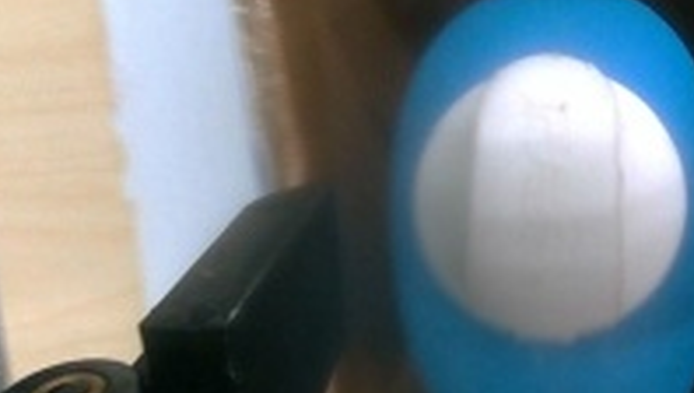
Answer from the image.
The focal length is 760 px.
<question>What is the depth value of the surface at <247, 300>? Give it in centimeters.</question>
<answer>approx. 7.7 centimeters</answer>
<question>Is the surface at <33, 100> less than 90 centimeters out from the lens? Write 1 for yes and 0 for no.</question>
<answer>1</answer>
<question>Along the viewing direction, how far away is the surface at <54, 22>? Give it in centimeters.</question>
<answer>approx. 34.9 centimeters</answer>
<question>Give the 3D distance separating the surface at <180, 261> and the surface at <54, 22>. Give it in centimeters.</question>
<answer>approx. 11.5 centimeters</answer>
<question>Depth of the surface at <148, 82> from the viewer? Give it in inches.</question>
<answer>approx. 12.9 inches</answer>
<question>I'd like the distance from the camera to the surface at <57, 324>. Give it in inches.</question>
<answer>approx. 14.2 inches</answer>
